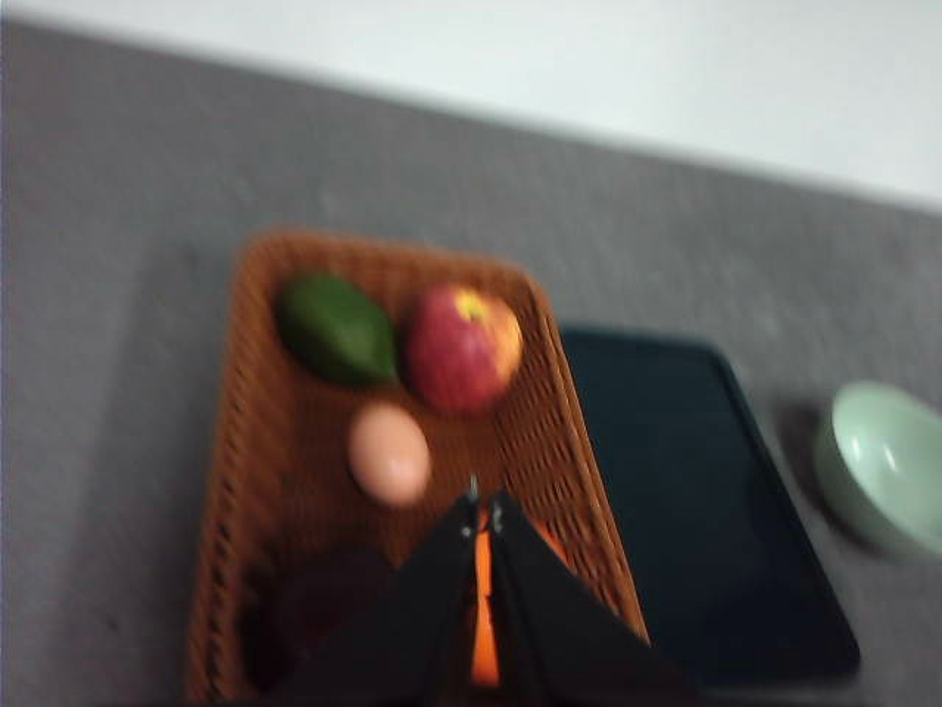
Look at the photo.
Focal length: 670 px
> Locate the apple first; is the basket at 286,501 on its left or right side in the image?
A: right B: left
B
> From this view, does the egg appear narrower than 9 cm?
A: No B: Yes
B
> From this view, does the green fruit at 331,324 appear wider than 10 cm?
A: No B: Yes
A
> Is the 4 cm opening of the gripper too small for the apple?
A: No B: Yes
B
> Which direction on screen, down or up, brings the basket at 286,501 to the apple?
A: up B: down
A
